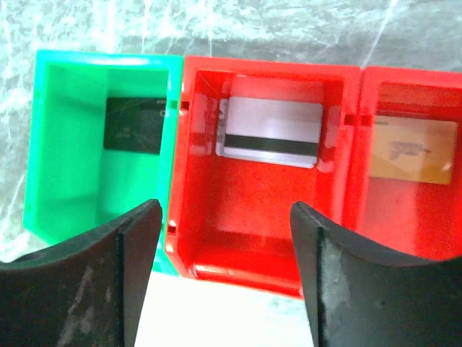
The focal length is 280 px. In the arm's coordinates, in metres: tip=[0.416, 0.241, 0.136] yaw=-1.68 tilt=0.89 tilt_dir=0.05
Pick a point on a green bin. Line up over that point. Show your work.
Green bin: pixel (65, 188)
Going straight down, the gripper lands at: (257, 187)
Gap right in the picture ~ -0.166 m
Gap up in the picture ~ 0.000 m
Picture right, in the arm's axes = (cos(yaw), sin(yaw)) = (cos(-1.68), sin(-1.68)) = (-0.109, -0.994)
Picture up, in the arm's axes = (-sin(yaw), cos(yaw)) = (0.994, -0.109)
Move = gap right * picture right + gap up * picture up = -0.166 * (-0.109, -0.994) + 0.000 * (0.994, -0.109) = (0.018, 0.165) m
Target = tip + move = (0.416, 0.241) + (0.018, 0.165) = (0.434, 0.406) m
Length of the move = sqrt(0.018**2 + 0.165**2) = 0.166 m
Lined up to begin with (within 0.02 m)? 0.166 >= 0.02, so no
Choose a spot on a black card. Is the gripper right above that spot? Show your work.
Black card: pixel (134, 124)
Going straight down, the gripper lands at: (257, 187)
Gap right in the picture ~ -0.126 m
Gap up in the picture ~ 0.063 m
Picture right, in the arm's axes = (cos(yaw), sin(yaw)) = (cos(-1.68), sin(-1.68)) = (-0.109, -0.994)
Picture up, in the arm's axes = (-sin(yaw), cos(yaw)) = (0.994, -0.109)
Move = gap right * picture right + gap up * picture up = -0.126 * (-0.109, -0.994) + 0.063 * (0.994, -0.109) = (0.076, 0.118) m
Target = tip + move = (0.416, 0.241) + (0.076, 0.118) = (0.492, 0.359) m
Length of the move = sqrt(0.076**2 + 0.118**2) = 0.140 m
Lined up (within 0.02 m)? 0.140 >= 0.02, so no
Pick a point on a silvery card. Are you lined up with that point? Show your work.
Silvery card: pixel (271, 130)
Going straight down, the gripper lands at: (257, 187)
Gap right in the picture ~ 0.012 m
Gap up in the picture ~ 0.054 m
Picture right, in the arm's axes = (cos(yaw), sin(yaw)) = (cos(-1.68), sin(-1.68)) = (-0.109, -0.994)
Picture up, in the arm's axes = (-sin(yaw), cos(yaw)) = (0.994, -0.109)
Move = gap right * picture right + gap up * picture up = 0.012 * (-0.109, -0.994) + 0.054 * (0.994, -0.109) = (0.052, -0.018) m
Target = tip + move = (0.416, 0.241) + (0.052, -0.018) = (0.468, 0.223) m
Length of the move = sqrt(0.052**2 + (-0.018)**2) = 0.055 m
Lined up (within 0.02 m)? 0.055 >= 0.02, so no
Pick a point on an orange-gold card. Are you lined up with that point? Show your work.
Orange-gold card: pixel (413, 150)
Going straight down, the gripper lands at: (257, 187)
Gap right in the picture ~ 0.136 m
Gap up in the picture ~ 0.034 m
Picture right, in the arm's axes = (cos(yaw), sin(yaw)) = (cos(-1.68), sin(-1.68)) = (-0.109, -0.994)
Picture up, in the arm's axes = (-sin(yaw), cos(yaw)) = (0.994, -0.109)
Move = gap right * picture right + gap up * picture up = 0.136 * (-0.109, -0.994) + 0.034 * (0.994, -0.109) = (0.019, -0.139) m
Target = tip + move = (0.416, 0.241) + (0.019, -0.139) = (0.435, 0.102) m
Length of the move = sqrt(0.019**2 + (-0.139)**2) = 0.140 m
Lined up (within 0.02 m)? 0.140 >= 0.02, so no
